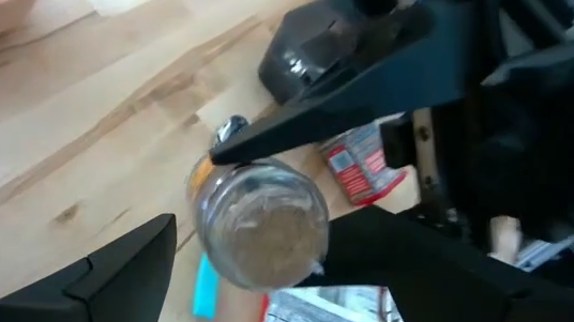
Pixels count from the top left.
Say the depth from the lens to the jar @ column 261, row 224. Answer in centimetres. 9.1 cm.
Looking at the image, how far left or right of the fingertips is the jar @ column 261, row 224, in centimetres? Left 0.6 cm.
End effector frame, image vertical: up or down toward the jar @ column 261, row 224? Up.
